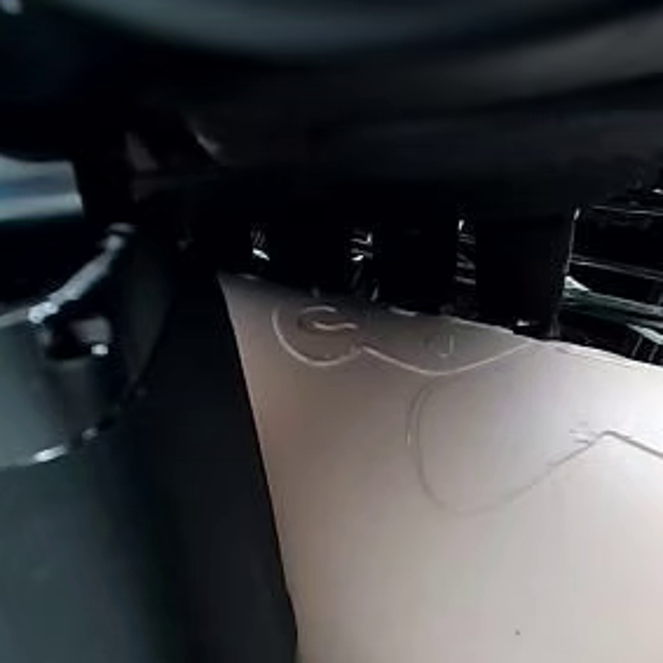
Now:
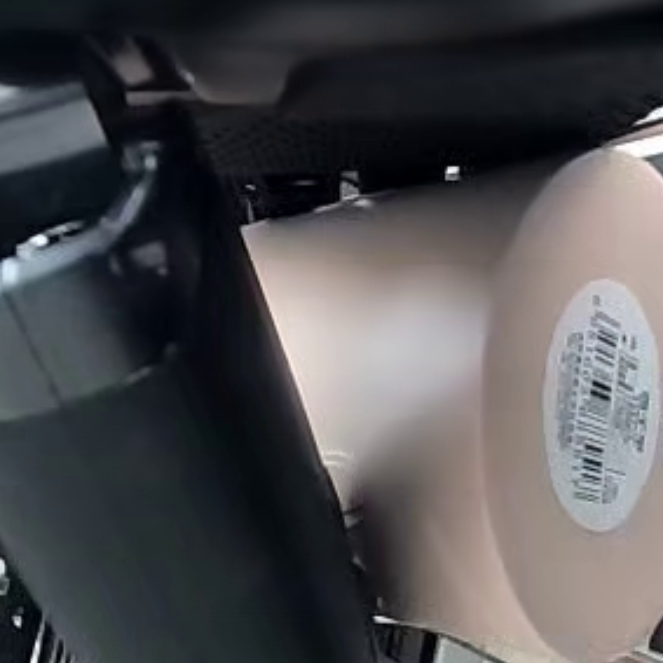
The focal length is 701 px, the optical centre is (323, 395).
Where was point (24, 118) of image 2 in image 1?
moved
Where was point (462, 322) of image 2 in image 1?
moved
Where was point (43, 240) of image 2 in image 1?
moved
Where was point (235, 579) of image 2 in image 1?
on the gripper
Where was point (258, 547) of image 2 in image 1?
on the gripper
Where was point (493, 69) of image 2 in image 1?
on the gripper
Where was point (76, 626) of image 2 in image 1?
on the gripper
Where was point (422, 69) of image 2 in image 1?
on the gripper
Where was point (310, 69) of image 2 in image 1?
on the gripper
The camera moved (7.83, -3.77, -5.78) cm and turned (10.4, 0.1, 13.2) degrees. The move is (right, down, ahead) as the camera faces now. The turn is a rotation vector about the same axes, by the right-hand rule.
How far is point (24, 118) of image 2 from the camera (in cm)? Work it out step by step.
Match in image 1: it moved, so can't triangulate
Depth by eye ≈ 5.1 cm
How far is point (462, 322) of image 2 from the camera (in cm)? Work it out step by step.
Match in image 1: it moved, so can't triangulate
Depth by eye ≈ 8.2 cm
